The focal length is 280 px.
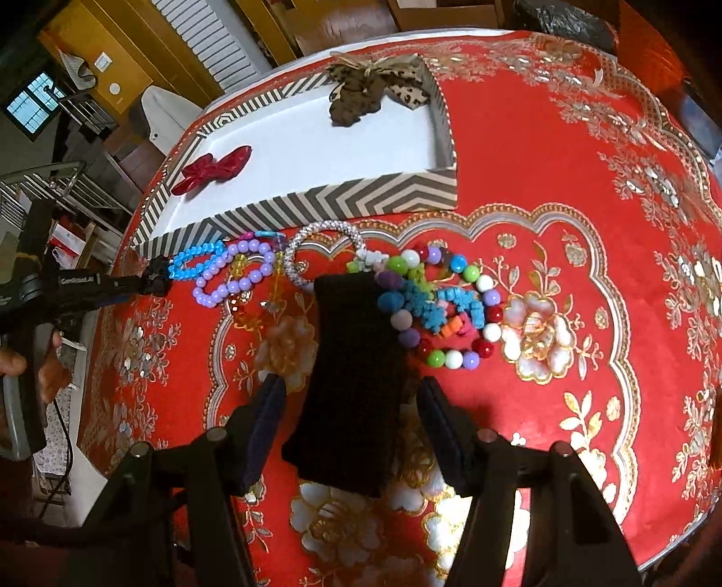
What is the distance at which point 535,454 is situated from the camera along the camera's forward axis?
6.4 cm

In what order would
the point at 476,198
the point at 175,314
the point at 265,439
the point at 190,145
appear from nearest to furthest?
the point at 265,439 → the point at 476,198 → the point at 175,314 → the point at 190,145

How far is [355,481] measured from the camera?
0.106m

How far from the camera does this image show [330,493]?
0.417ft

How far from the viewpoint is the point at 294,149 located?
0.244 metres

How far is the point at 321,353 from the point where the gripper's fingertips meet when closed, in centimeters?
2.1

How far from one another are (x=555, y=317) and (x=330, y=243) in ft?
0.492

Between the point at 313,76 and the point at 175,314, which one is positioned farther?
the point at 313,76

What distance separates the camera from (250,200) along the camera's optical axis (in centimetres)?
23.5

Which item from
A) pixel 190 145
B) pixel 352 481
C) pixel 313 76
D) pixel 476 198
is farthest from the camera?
pixel 190 145

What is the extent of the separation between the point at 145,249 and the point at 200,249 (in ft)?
0.288

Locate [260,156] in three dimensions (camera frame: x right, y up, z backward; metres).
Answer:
(-0.098, 0.168, -0.262)

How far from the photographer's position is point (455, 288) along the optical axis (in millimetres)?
135

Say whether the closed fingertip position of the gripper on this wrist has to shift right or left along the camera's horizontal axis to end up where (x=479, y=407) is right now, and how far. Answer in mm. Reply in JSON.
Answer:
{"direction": "right", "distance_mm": 64}

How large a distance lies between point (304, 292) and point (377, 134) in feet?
0.525

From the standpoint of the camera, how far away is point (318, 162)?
0.726ft

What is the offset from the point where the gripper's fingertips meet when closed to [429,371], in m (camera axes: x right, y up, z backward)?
(0.040, 0.005, -0.006)

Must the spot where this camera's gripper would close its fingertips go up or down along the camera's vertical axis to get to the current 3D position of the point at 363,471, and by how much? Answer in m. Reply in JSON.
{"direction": "down", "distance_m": 0.034}

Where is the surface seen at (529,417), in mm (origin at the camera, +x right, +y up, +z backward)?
(90, -54, -109)

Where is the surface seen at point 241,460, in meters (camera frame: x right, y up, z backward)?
(-0.031, -0.044, -0.067)

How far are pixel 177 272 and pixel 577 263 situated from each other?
320 mm

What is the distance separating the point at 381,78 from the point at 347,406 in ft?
0.981

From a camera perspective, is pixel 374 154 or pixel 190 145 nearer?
pixel 374 154

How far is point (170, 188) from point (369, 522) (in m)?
0.404

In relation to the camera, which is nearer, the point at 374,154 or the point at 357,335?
the point at 357,335

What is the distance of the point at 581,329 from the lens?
0.367 ft

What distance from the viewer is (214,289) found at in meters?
0.210
